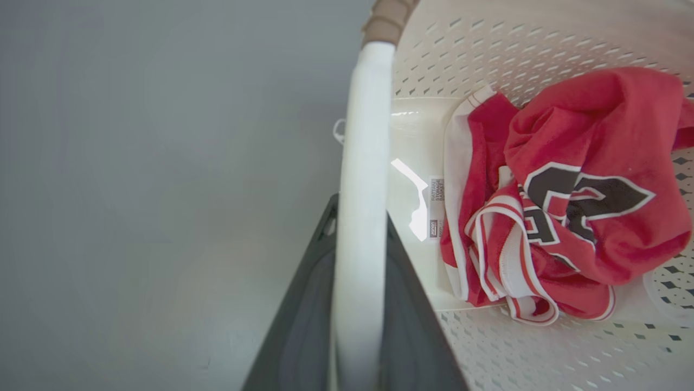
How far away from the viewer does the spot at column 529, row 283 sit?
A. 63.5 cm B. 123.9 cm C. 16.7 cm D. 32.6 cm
C. 16.7 cm
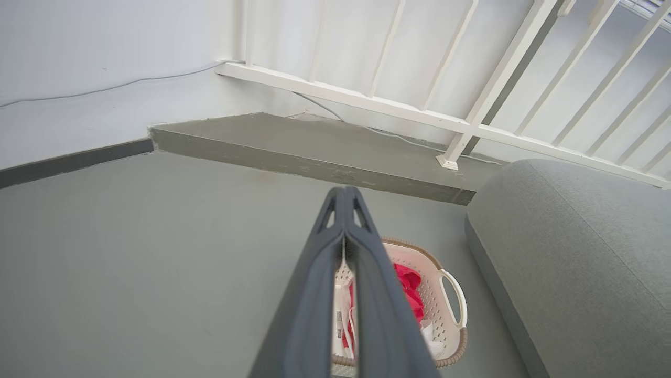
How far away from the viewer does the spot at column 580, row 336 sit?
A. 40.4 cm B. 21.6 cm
A. 40.4 cm
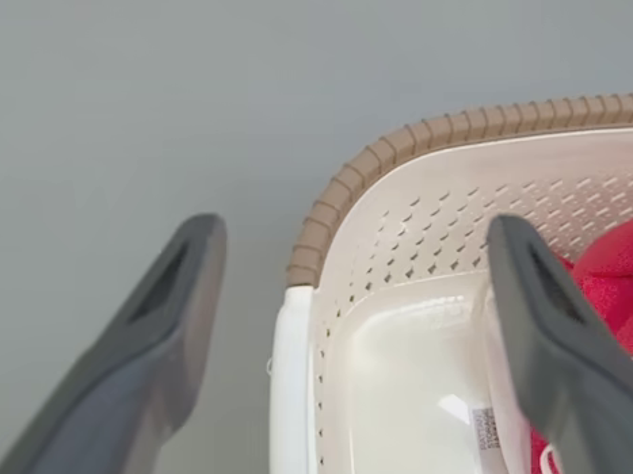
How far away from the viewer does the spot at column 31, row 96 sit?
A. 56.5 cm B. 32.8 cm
B. 32.8 cm
